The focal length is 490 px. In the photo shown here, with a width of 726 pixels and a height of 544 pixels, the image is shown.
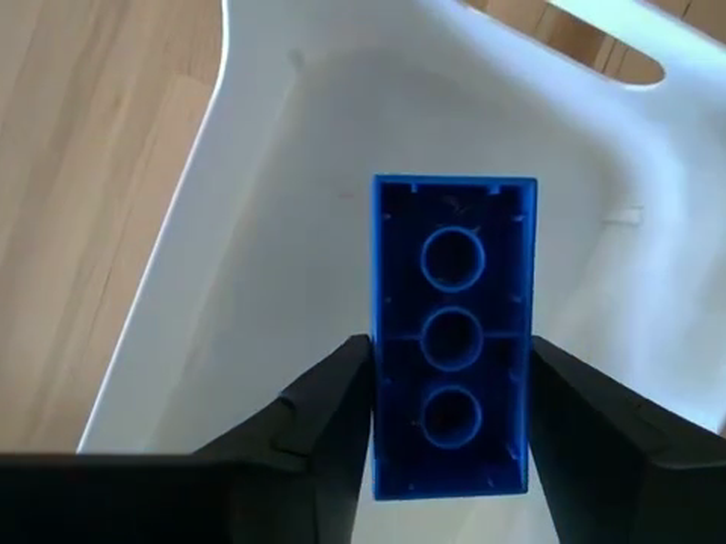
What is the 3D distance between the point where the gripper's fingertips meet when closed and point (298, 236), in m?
0.086

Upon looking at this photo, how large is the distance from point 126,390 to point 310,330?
71 mm

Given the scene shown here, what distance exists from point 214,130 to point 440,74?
0.272ft

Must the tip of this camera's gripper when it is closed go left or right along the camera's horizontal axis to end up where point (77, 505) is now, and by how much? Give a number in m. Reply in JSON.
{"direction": "left", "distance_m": 0.041}

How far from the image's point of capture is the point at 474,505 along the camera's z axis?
0.192 meters

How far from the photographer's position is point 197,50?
16.9 centimetres

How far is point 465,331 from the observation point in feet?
0.316

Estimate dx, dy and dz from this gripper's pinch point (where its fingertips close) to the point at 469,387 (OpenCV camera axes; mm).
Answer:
(1, 3, -12)

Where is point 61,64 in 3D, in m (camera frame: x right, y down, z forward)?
(-0.099, -0.068, 0.169)

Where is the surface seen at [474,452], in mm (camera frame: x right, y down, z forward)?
(22, 36, 96)

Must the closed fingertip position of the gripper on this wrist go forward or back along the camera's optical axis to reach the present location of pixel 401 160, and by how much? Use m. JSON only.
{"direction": "forward", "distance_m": 0.064}

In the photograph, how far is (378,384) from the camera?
3.76 inches

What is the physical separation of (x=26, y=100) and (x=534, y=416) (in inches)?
7.27

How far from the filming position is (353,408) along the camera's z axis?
0.262ft

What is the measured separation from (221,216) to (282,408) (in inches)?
4.64

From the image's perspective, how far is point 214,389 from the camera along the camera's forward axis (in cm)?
18.4

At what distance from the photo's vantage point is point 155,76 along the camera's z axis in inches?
6.70

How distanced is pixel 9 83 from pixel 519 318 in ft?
0.587

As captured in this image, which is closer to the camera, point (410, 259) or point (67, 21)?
point (410, 259)

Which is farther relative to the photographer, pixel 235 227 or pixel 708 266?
pixel 235 227

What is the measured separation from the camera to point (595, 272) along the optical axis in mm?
178

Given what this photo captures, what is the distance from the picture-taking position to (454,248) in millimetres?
96

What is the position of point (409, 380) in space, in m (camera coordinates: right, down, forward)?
(0.009, 0.021, 0.096)

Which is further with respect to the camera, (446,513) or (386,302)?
(446,513)

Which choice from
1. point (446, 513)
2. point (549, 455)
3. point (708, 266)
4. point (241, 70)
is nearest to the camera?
point (549, 455)

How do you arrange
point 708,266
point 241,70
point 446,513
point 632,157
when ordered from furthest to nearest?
point 446,513, point 632,157, point 708,266, point 241,70

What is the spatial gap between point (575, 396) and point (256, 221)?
0.427ft
